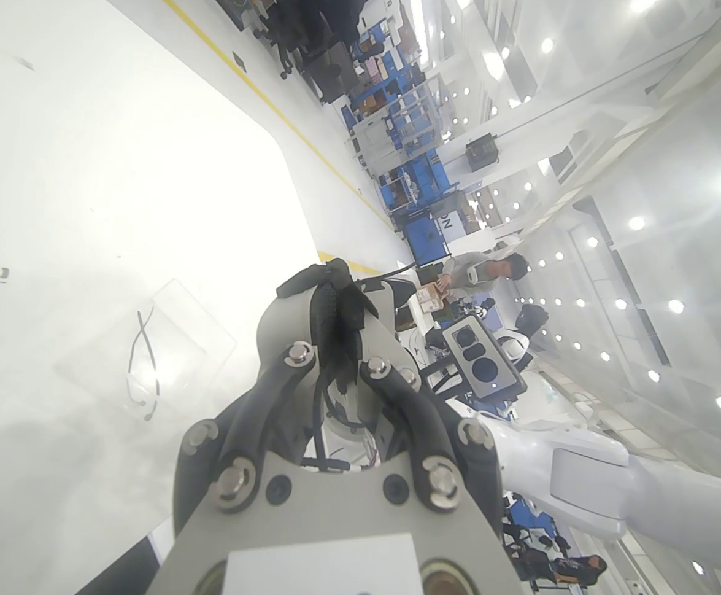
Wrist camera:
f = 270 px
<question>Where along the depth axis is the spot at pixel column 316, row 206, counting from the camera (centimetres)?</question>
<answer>249.8 centimetres</answer>
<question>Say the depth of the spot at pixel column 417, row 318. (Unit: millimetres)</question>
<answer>1904 millimetres</answer>
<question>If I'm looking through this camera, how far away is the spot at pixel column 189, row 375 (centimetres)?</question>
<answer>27.1 centimetres</answer>
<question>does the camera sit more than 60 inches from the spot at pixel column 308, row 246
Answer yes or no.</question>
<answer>no</answer>
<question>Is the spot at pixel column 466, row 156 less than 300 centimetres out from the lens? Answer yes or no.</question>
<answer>no</answer>
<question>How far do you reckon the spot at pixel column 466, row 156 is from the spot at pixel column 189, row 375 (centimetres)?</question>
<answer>610.5 centimetres</answer>
